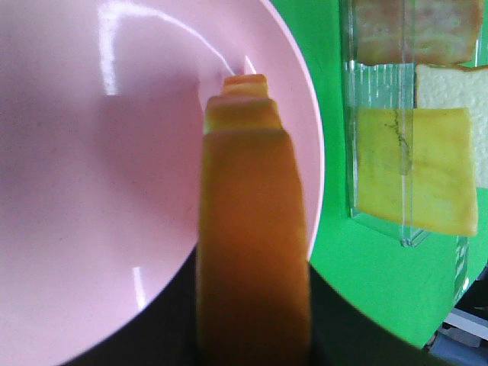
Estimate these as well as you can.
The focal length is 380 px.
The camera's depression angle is 46 deg.
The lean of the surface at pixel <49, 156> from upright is 89 deg.
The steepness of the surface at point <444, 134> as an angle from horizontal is 89 deg.
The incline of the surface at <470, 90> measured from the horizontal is 81 deg.
